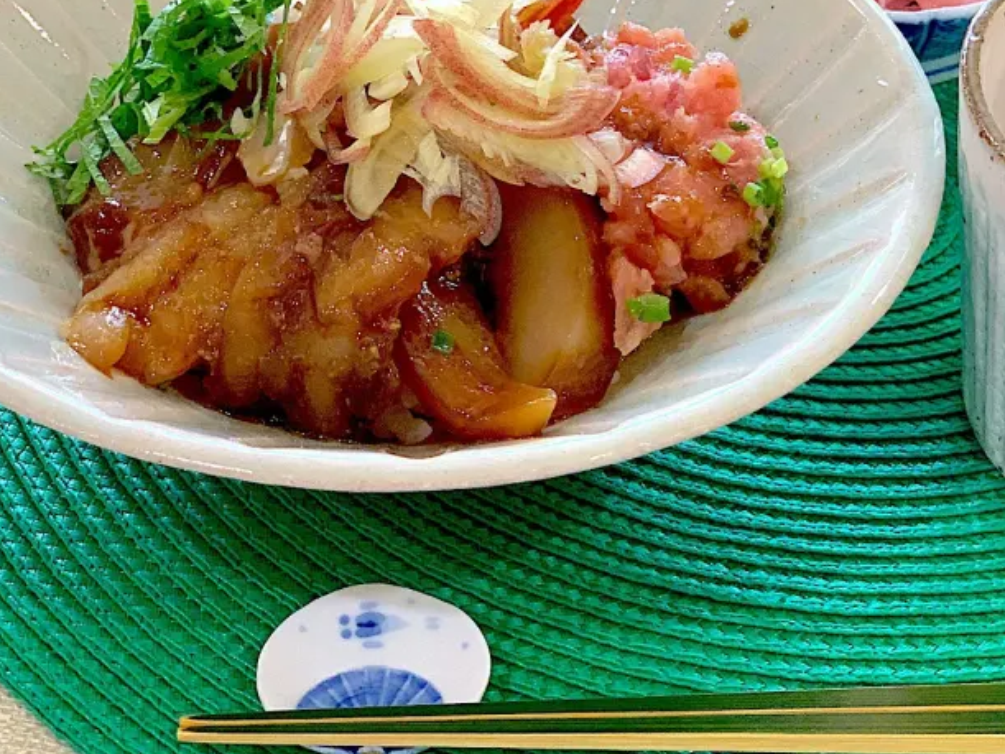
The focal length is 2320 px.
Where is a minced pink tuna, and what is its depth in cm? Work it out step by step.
Pixel: (685, 175)
Opposite edges: (671, 30), (694, 310)
Apparent span = √((694 - 671)² + (310 - 30)²) = 281 px
True span ≈ 5.3 cm
Depth = focal length × true span / apparent span = 2320 × 5.3 / 281 = 43.8 cm
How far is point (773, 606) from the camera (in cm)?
40.5
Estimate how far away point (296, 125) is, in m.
0.423
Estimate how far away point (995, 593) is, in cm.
41.0
